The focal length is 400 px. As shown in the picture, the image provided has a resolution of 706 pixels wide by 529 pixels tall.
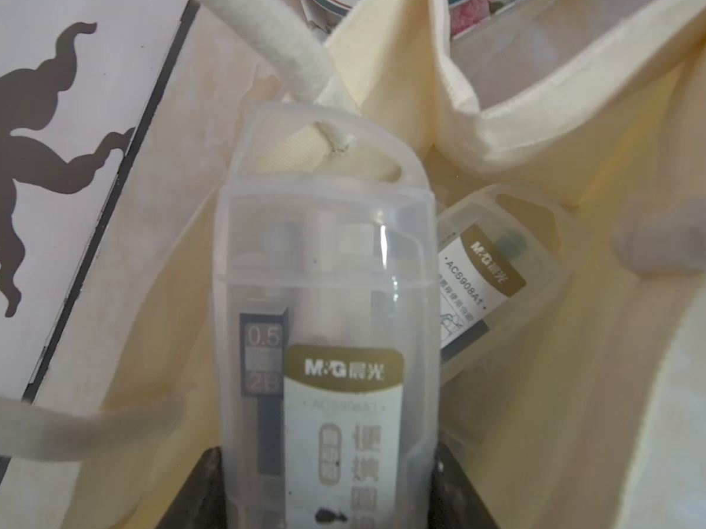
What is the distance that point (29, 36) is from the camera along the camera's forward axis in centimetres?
27.1

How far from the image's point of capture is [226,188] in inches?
3.00

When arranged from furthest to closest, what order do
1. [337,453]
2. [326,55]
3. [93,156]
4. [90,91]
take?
[93,156], [90,91], [326,55], [337,453]

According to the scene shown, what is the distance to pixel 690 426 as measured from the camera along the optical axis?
189mm

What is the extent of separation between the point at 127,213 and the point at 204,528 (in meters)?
0.319

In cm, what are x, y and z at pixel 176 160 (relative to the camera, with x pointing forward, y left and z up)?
(31.0, 14.6, 8.1)

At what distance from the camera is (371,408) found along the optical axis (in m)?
0.075

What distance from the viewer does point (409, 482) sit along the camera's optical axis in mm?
82

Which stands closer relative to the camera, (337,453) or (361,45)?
(337,453)

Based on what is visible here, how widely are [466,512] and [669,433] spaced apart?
0.172 m

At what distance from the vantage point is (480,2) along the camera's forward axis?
0.232m

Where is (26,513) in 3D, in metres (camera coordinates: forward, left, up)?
(0.331, 0.290, -0.207)

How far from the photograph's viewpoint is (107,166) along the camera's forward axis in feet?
1.159

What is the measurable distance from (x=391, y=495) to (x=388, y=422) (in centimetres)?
1.5

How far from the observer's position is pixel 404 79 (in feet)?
0.419

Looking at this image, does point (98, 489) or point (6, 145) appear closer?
point (98, 489)

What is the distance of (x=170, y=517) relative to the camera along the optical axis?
6.6 cm

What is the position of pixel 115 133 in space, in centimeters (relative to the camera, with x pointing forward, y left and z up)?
(34.7, 22.4, 11.6)

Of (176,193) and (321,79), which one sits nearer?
(321,79)

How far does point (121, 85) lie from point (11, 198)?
130 mm

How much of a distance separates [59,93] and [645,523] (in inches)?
17.94

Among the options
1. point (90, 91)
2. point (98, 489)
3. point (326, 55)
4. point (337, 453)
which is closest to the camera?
point (337, 453)

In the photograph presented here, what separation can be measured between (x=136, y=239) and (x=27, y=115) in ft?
0.406
